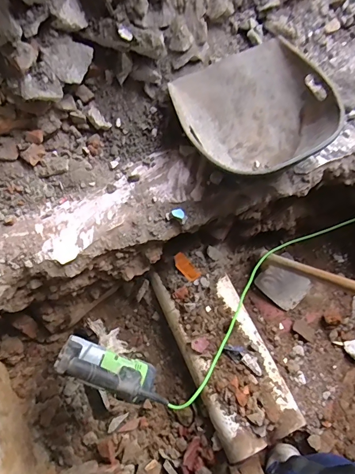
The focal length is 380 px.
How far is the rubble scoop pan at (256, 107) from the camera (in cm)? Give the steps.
Endpoints: (190, 141), (330, 80)
Real span ≈ 42.1 cm
Span in pixels = √((330 − 190)² + (141 − 80)²) = 153 px
Distance = focal length × real span ÷ span in pixels = 380 × 42.1 ÷ 153 = 104.6 cm
